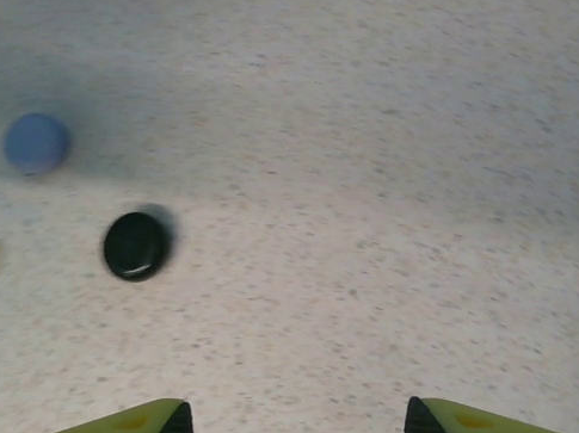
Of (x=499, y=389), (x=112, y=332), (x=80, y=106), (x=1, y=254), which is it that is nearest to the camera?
(x=499, y=389)

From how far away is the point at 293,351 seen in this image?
295 mm

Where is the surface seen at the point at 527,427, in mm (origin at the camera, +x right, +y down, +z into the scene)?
(38, 34, 73)

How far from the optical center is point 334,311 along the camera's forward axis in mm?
297

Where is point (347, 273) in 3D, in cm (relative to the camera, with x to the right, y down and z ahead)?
(3.8, 3.8, 30.3)

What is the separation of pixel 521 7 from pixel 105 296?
1.173 ft

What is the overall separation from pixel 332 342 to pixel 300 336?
21 mm

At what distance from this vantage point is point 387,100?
333 mm

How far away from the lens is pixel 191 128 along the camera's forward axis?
357 millimetres

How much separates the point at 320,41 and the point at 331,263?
169 mm

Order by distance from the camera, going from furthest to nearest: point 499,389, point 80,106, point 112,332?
point 80,106 > point 112,332 > point 499,389

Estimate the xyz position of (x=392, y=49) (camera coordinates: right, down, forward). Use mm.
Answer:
(74, -120, 344)

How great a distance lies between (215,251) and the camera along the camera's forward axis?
32.5cm

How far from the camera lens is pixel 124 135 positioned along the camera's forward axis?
14.43 inches

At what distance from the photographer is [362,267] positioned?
0.302m

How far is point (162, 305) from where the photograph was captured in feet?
1.051

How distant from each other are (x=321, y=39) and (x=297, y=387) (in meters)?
0.250

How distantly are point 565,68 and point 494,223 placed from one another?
119 millimetres

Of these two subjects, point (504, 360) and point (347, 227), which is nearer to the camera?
point (504, 360)

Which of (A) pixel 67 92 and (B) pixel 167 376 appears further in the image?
(A) pixel 67 92

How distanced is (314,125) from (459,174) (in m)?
0.105

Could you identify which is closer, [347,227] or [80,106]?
[347,227]

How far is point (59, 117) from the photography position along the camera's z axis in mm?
384
